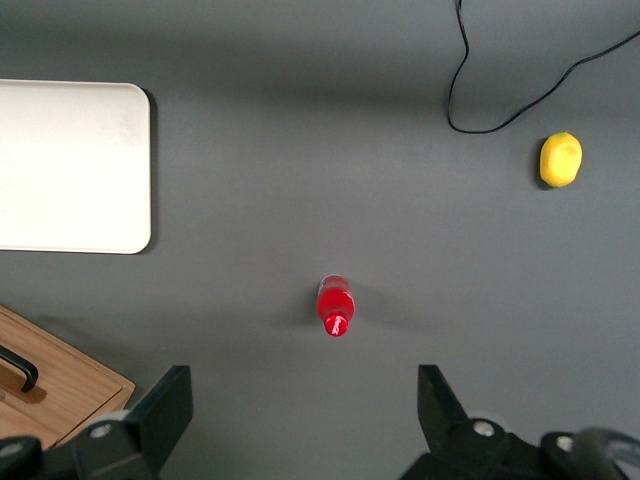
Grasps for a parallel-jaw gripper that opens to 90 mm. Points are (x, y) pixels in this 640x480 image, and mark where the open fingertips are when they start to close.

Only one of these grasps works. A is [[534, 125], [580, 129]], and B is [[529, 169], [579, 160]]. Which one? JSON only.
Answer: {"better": "B", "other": "slips"}

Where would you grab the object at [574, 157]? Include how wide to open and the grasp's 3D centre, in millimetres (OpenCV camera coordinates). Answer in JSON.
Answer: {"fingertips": [[549, 132], [551, 189]], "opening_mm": 90, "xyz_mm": [358, -125, 606]}

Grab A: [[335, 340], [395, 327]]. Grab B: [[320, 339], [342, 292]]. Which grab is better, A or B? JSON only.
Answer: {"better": "B", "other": "slips"}

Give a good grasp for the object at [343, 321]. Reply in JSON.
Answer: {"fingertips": [[313, 320], [359, 309]]}

